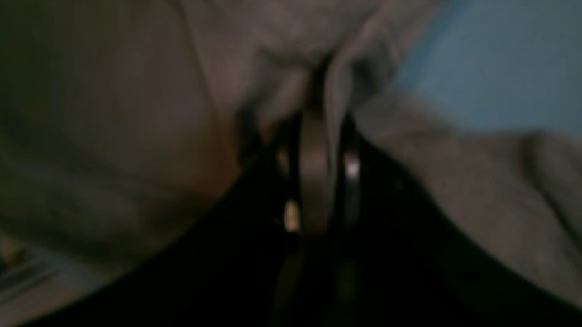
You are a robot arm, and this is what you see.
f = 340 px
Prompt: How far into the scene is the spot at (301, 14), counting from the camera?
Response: 113 mm from the camera.

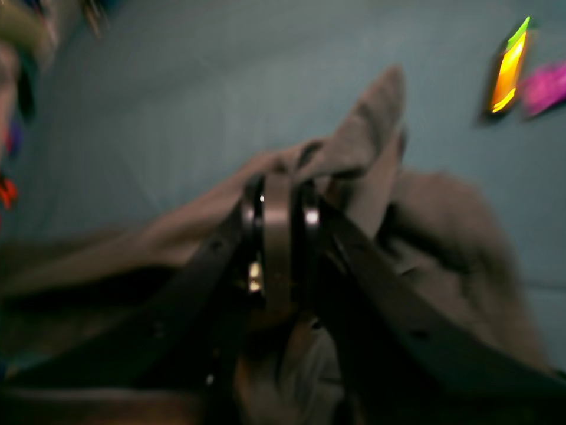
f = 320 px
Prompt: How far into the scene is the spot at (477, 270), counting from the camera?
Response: 188 mm from the camera.

